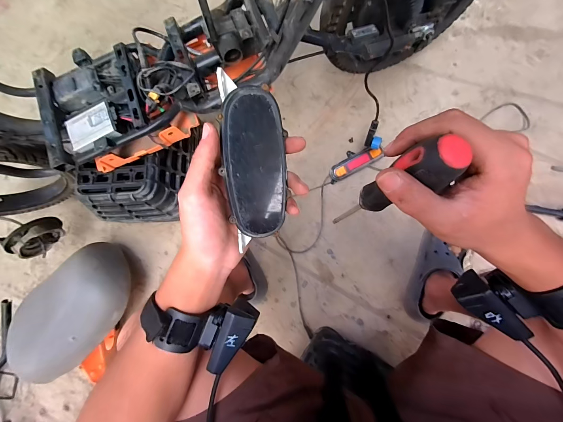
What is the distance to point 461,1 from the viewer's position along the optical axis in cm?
61.7

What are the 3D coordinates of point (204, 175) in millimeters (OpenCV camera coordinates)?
(-61, -28, 211)

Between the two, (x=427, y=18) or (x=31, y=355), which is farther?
(x=31, y=355)

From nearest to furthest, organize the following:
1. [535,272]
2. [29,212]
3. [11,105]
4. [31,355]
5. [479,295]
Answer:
1. [535,272]
2. [479,295]
3. [31,355]
4. [29,212]
5. [11,105]

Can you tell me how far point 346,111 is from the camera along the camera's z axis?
0.767m

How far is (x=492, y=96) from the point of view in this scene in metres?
0.725

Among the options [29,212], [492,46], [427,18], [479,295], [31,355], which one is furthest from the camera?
[29,212]

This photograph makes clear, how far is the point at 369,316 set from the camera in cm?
69.4

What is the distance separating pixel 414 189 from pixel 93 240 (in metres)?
0.960

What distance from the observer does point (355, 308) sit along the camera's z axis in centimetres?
70.1

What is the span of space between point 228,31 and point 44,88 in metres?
0.409

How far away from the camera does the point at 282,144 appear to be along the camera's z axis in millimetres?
228

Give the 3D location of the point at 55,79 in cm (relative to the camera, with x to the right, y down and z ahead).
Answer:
(-48.7, -28.3, 56.9)

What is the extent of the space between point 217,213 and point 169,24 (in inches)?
20.55

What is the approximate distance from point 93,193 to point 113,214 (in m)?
0.084

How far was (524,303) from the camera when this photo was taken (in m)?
0.221

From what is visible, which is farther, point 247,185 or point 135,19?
point 135,19

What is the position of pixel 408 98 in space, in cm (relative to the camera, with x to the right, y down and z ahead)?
(36.3, -32.2, 75.5)

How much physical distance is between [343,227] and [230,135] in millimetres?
559

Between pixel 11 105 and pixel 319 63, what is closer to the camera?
pixel 319 63

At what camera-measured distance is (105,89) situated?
1.860 ft

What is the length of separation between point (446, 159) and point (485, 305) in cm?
16.5

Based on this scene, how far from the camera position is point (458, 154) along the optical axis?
15.5 cm
